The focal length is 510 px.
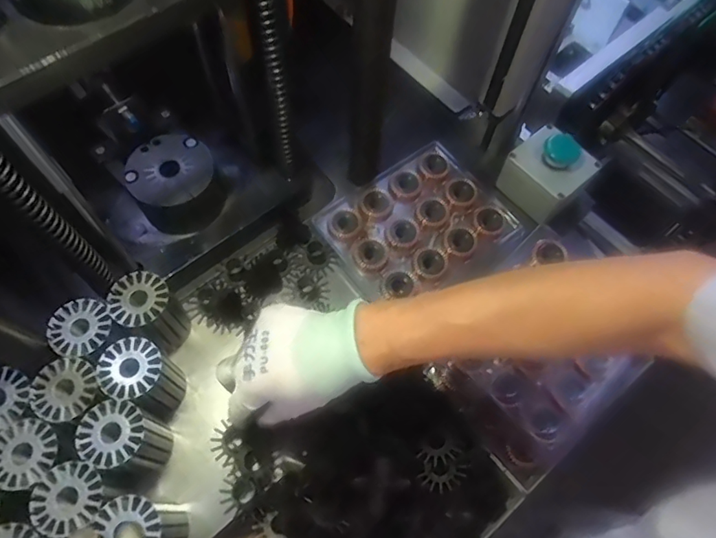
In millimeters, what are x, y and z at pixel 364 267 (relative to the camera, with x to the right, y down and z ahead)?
(7, -2, 546)

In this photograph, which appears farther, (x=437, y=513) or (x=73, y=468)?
(x=437, y=513)

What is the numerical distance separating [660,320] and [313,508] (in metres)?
0.323

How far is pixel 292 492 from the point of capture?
457 mm

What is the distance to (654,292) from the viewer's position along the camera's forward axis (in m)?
0.307

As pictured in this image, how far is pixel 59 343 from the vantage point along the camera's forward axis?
0.437 meters

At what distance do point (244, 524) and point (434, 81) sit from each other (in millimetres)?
560

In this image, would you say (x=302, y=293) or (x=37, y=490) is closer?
(x=37, y=490)

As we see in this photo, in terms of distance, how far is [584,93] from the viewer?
24.71 inches

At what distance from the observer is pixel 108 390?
1.387ft

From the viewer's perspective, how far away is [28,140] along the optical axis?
13.17 inches

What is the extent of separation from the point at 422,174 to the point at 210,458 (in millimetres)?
372

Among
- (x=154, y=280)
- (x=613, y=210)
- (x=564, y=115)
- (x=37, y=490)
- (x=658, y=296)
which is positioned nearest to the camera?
(x=658, y=296)

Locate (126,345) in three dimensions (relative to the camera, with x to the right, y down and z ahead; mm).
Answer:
(-198, 66, 438)

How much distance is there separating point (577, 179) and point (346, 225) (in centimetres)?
25.2

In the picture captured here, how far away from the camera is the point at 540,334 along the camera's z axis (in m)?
0.338

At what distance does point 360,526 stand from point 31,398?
29.9 cm

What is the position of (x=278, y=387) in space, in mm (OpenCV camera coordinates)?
(-60, 89, 385)

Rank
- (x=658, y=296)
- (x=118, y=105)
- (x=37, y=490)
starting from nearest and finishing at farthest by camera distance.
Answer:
(x=658, y=296) → (x=37, y=490) → (x=118, y=105)

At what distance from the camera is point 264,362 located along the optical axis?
390 mm

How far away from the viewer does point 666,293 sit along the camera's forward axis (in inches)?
11.98

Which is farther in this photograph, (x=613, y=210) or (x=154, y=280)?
(x=613, y=210)

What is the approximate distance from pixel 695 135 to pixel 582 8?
34.2 centimetres
